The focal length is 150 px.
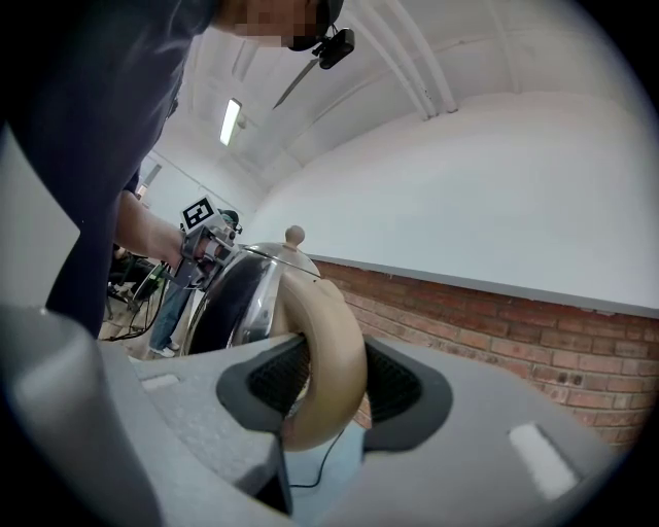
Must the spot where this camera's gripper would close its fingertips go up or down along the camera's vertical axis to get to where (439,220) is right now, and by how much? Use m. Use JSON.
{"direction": "up", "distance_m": 0.219}

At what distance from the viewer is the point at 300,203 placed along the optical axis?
1531mm

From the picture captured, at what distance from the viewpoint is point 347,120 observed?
4.568 ft

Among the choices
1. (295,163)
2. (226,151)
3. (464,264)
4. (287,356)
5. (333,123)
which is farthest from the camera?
(226,151)

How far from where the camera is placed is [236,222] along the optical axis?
1313mm

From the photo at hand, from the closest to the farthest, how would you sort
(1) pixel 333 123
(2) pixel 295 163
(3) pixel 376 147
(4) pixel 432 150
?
(4) pixel 432 150 < (3) pixel 376 147 < (1) pixel 333 123 < (2) pixel 295 163

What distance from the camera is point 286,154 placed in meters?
2.208

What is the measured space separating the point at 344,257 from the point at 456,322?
1.773 feet

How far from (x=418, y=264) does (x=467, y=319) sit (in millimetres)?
263

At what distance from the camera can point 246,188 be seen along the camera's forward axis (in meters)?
2.991

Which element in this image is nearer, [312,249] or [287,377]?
[287,377]

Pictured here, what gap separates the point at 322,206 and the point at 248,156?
2698mm

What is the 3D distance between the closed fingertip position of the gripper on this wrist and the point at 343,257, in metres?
0.660

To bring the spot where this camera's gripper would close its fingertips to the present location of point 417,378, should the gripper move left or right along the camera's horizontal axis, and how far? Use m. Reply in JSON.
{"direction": "right", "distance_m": 0.045}

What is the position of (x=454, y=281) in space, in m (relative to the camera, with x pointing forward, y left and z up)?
(0.434, -0.399, -0.055)

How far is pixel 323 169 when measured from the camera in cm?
160.2

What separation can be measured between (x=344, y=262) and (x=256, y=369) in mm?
760

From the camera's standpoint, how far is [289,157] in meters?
2.245

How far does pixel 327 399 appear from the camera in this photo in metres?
0.076

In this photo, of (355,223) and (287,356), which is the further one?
(355,223)

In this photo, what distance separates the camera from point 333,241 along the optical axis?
0.874m

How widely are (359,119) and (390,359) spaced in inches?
81.93

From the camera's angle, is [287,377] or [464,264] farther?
[464,264]

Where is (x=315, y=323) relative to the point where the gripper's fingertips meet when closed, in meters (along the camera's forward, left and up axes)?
(-0.013, 0.004, 0.016)

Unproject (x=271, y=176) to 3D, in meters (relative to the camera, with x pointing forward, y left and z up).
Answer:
(2.856, 1.266, 1.827)

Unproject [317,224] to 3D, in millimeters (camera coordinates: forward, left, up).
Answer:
(1075, 105, 281)

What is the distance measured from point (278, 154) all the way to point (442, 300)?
297.8 centimetres
